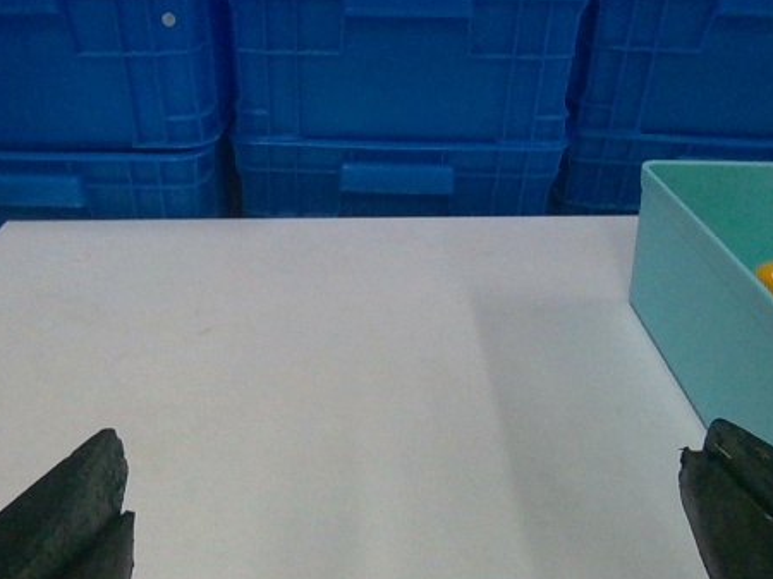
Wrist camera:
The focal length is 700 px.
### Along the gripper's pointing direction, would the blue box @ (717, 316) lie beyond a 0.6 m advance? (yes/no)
no

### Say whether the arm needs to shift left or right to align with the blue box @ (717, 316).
right

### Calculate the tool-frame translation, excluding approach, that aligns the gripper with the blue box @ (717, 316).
0.183 m right; 0.134 m down

